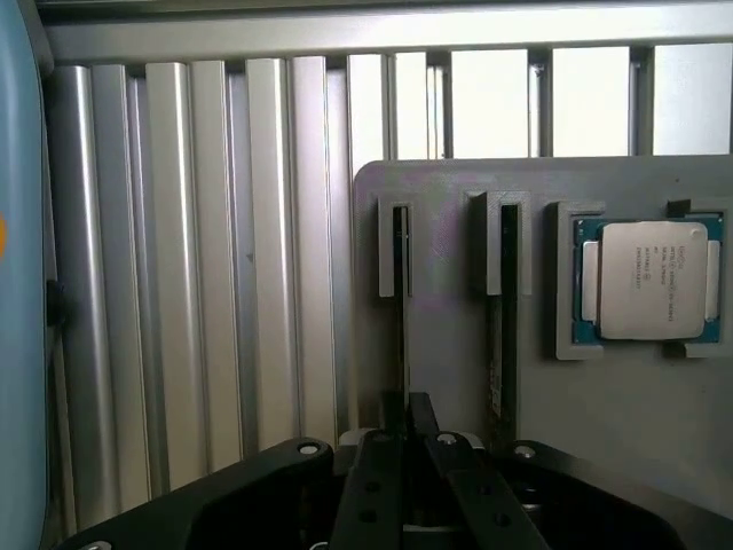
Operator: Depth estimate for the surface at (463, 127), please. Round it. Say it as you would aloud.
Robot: eighteen centimetres
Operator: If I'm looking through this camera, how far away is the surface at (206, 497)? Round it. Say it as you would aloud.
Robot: eight centimetres
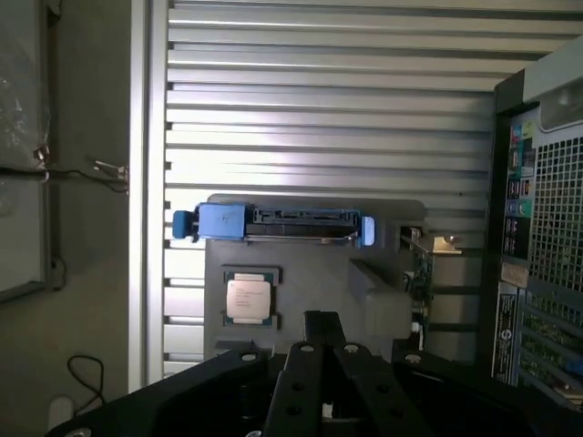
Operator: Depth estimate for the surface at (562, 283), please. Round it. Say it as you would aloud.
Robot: twenty-seven centimetres
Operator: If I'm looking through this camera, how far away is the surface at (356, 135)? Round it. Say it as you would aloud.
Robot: thirty-six centimetres
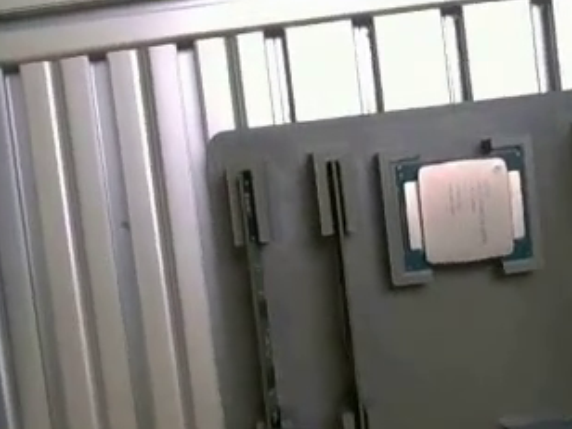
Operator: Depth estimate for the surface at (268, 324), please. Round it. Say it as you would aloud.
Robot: thirty-two centimetres
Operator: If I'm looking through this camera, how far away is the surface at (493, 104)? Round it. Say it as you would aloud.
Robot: thirty-three centimetres
